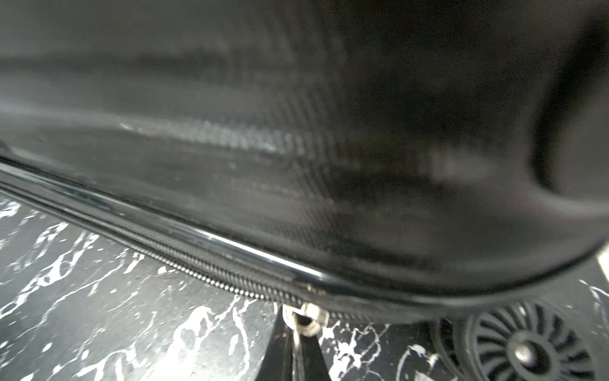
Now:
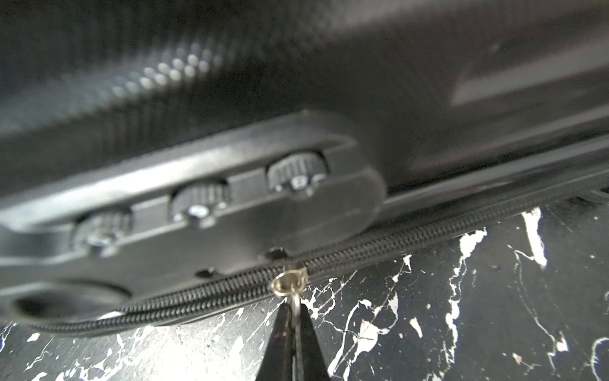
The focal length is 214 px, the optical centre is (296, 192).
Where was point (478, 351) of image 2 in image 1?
out of view
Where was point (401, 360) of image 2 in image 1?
out of view
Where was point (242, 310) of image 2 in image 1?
hidden
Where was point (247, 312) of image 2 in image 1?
hidden
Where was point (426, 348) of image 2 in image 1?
out of view
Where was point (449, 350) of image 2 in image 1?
out of view
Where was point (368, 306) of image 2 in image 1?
[423, 353]
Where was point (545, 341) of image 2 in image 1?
out of view
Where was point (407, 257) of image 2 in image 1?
hidden
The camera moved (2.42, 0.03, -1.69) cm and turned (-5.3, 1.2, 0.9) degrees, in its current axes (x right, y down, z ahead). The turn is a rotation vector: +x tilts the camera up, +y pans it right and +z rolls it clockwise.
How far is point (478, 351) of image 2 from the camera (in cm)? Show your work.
Same point in image 1: out of view, so can't triangulate
Depth by eye ≈ 14.2 cm
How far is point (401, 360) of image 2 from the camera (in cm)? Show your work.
Same point in image 1: out of view, so can't triangulate
Depth by eye ≈ 14.4 cm
